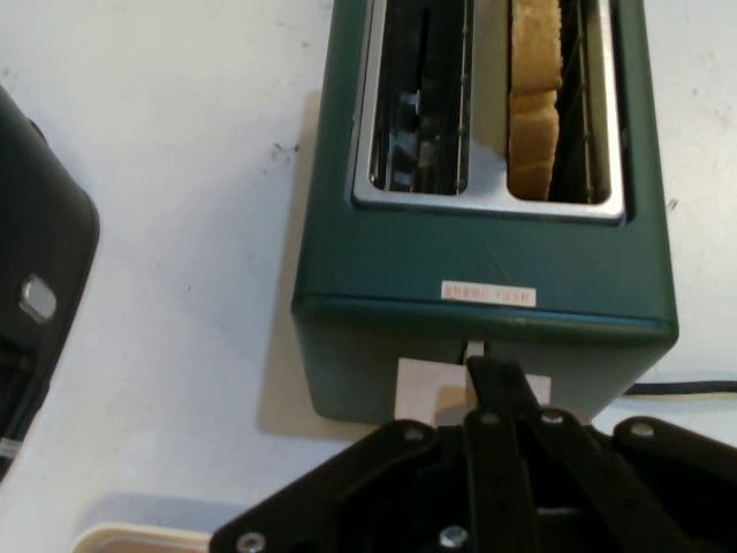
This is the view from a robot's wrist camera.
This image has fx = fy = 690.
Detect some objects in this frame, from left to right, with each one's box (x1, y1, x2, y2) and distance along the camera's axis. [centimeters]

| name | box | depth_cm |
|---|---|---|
| black plastic device | [0, 88, 99, 477] | 34.9 |
| green toaster | [291, 0, 678, 423] | 23.0 |
| bread slice | [509, 92, 559, 165] | 23.3 |
| bread slice | [509, 159, 554, 202] | 24.7 |
| bread slice | [511, 0, 562, 94] | 21.1 |

